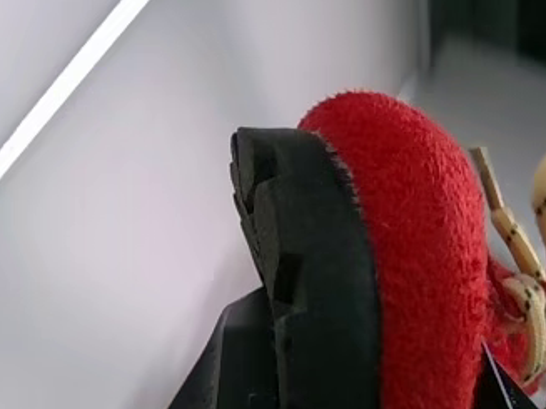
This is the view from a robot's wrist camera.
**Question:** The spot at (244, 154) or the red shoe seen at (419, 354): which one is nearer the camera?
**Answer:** Going with the red shoe seen at (419, 354).

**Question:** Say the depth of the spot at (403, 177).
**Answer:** 6.9 centimetres or so.

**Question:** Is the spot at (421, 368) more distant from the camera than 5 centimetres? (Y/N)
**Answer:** Y.

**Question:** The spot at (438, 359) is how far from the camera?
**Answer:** Approximately 6.1 centimetres.

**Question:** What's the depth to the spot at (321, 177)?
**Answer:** Looks like 7.3 centimetres.

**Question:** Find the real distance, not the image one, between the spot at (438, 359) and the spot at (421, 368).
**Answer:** Roughly 0.2 centimetres in a straight line.

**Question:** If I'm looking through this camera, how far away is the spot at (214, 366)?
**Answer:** Estimated at 7.3 centimetres.

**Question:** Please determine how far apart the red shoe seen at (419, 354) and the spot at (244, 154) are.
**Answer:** Best guess: 3.7 centimetres.

